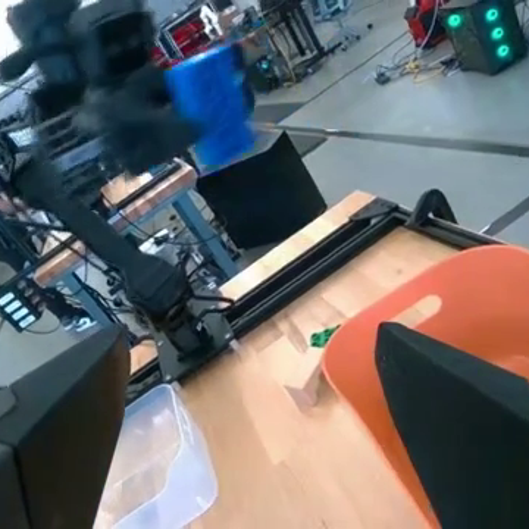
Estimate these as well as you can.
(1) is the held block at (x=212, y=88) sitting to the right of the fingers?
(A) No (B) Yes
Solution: A
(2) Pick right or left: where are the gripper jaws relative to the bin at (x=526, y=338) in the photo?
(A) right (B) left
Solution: B
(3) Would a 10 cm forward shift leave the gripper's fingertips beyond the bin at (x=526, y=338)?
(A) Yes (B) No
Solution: B
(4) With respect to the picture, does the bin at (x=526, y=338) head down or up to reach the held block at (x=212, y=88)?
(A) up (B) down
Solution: A
